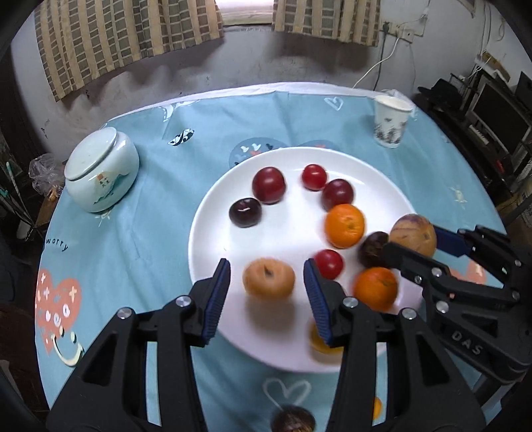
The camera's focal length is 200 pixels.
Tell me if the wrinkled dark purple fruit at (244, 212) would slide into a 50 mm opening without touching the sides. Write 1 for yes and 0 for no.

1

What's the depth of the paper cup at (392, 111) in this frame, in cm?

around 25.6 cm

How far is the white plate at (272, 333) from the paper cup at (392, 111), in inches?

around 13.8 in

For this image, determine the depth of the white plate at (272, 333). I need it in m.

around 0.159 m

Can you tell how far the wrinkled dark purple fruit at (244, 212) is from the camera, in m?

around 0.205 m

